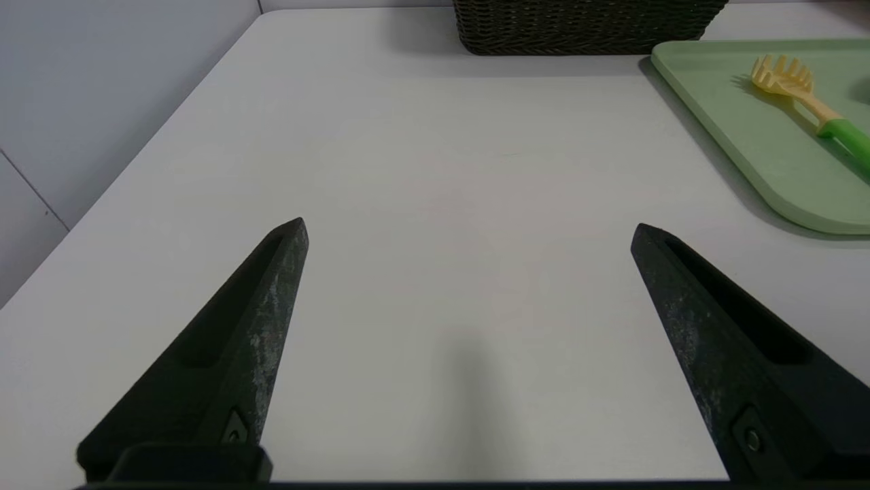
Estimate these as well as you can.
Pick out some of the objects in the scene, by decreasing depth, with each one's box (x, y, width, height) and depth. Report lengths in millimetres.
black wicker basket: [453, 0, 274, 55], 406 mm
pasta fork: [751, 54, 119, 118], 364 mm
green tray: [652, 39, 218, 196], 279 mm

